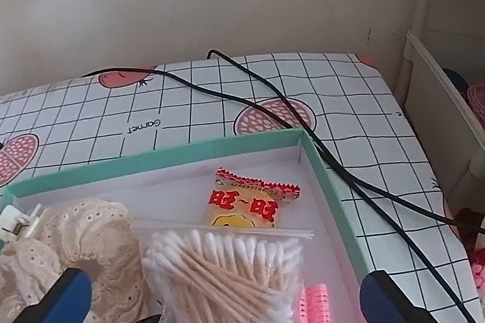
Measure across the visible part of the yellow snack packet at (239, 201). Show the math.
Physical span ≈ 4.1 cm
Endpoints: (210, 195), (278, 210)
Span in the image = √((278 - 210)² + (210 - 195)²) = 70 px
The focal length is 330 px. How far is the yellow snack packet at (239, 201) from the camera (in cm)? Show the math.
Distance from the camera = focal length · physical span / span in the image = 330 · 4.1 / 70 = 19.3 cm
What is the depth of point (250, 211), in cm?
18.6
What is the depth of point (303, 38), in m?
0.383
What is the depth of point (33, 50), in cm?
38.2
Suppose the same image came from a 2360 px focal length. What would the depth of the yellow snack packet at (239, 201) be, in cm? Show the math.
Distance from the camera = focal length · physical span / span in the image = 2360 · 4.1 / 70 = 138.2 cm
